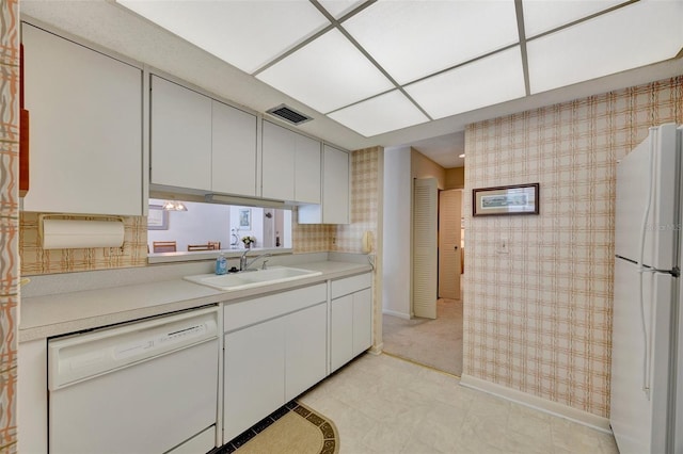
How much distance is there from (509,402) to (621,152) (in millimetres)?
2007

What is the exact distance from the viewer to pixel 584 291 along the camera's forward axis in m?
1.91

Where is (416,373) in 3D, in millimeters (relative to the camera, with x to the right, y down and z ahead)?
(708, 1382, 2504)

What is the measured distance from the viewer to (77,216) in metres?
1.53

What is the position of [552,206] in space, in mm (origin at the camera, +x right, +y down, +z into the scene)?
(1602, -158, 2021)

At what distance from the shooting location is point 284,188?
2355mm

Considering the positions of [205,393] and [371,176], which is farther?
[371,176]

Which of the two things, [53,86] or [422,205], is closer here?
[53,86]

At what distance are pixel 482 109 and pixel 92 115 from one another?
97.9 inches

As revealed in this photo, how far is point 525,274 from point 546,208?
21.3 inches

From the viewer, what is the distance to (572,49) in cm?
139

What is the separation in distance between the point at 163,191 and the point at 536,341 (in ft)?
9.81

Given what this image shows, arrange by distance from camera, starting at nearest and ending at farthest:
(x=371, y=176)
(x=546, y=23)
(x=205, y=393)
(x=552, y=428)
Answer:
1. (x=546, y=23)
2. (x=205, y=393)
3. (x=552, y=428)
4. (x=371, y=176)

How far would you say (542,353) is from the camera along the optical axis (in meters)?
2.05

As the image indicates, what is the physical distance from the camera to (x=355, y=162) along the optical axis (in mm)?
3150

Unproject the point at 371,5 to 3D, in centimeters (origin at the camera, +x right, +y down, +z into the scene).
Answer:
(13, -94, 112)

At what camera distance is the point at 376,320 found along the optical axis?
2951 mm

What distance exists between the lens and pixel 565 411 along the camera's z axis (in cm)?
195

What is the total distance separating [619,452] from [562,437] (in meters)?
0.26

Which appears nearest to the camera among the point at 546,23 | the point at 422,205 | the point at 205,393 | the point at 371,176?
the point at 546,23

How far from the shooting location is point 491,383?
7.37 ft

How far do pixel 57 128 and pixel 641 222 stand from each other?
2.81 m
